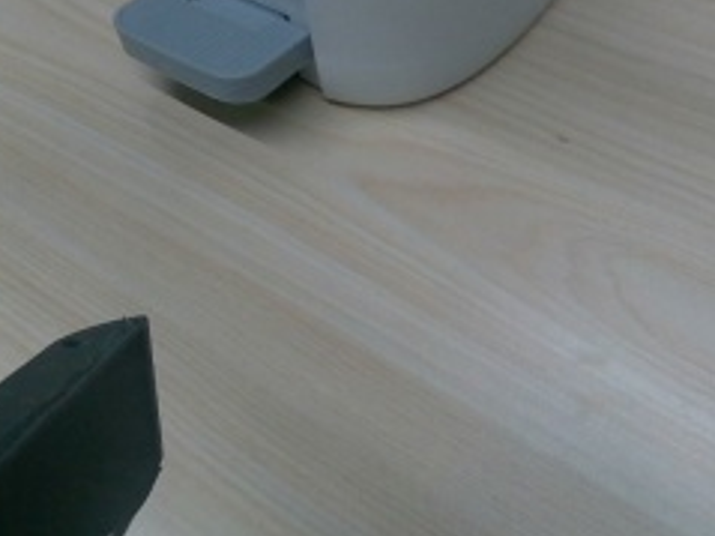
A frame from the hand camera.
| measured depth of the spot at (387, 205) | 0.22 m |
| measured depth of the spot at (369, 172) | 0.23 m |
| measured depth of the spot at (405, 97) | 0.24 m |
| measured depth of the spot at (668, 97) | 0.24 m |
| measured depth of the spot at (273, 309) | 0.20 m |
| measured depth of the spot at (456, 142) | 0.24 m |
